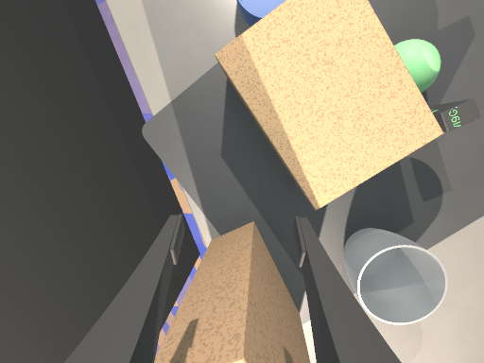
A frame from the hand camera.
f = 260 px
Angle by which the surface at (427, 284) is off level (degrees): 86
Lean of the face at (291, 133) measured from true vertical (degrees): 90
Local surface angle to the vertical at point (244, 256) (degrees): 0
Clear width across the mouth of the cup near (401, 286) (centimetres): 8.2
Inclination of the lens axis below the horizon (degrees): 80
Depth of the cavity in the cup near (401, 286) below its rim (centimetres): 7.5
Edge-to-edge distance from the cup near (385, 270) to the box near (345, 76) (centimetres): 7.2
